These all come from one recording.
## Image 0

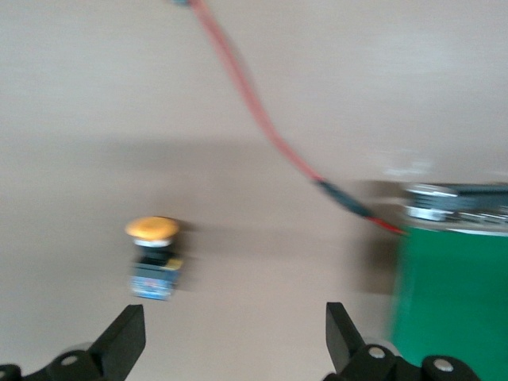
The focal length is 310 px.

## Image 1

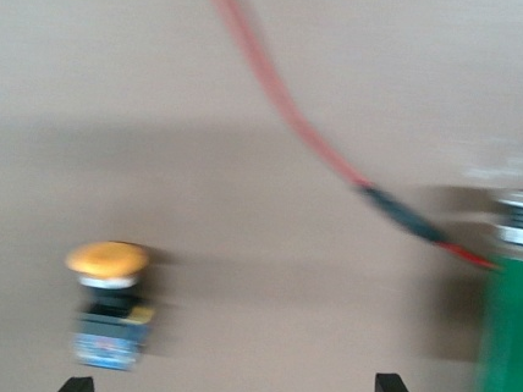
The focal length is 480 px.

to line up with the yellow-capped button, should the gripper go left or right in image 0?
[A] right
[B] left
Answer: [B]
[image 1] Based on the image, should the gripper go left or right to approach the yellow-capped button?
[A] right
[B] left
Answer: [B]
